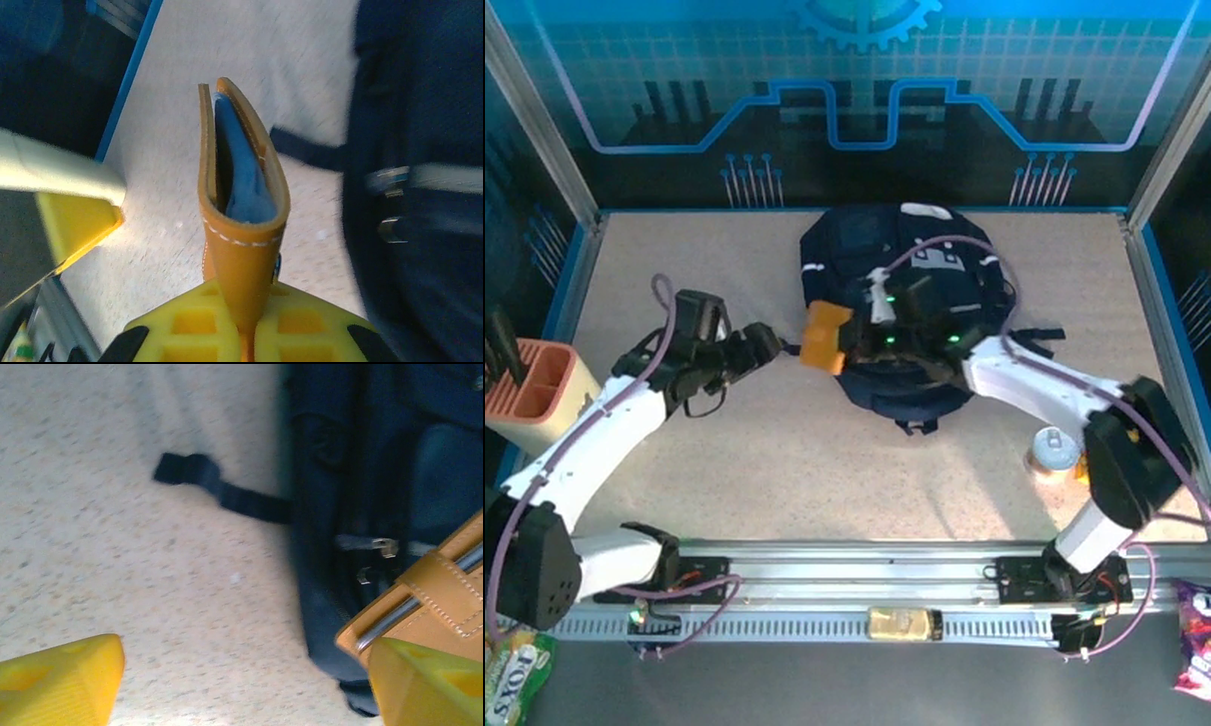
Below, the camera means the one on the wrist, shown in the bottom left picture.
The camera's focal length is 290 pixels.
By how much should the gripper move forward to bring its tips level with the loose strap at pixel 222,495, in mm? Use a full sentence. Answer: Along the gripper's pointing direction, the loose strap at pixel 222,495 lies ahead of the fingertips by 171 mm.
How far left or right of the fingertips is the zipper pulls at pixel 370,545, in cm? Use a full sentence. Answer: The TCP must translate sideways to align with the zipper pulls at pixel 370,545, by 9.3 cm to the right.
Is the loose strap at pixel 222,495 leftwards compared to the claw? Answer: yes
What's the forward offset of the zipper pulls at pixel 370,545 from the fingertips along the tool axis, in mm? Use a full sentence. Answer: The approach-axis offset between the TCP and the zipper pulls at pixel 370,545 is 129 mm.
